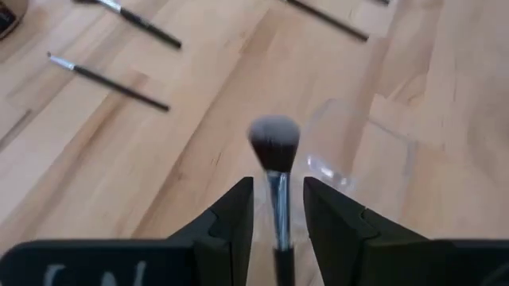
> Should the operator aim the camera further right or left to push the fat-headed makeup brush at column 141, row 23 out of the frame sooner?
Right.
> Which vertical line of a 3x3 composition grid lies farther from the thin dark brush handle at column 80, row 70: left or right?
Right.
> To tow the fat-headed makeup brush at column 141, row 23 further from the centre of the photo, which side of it should the rope be tied to, right or left?
Left.
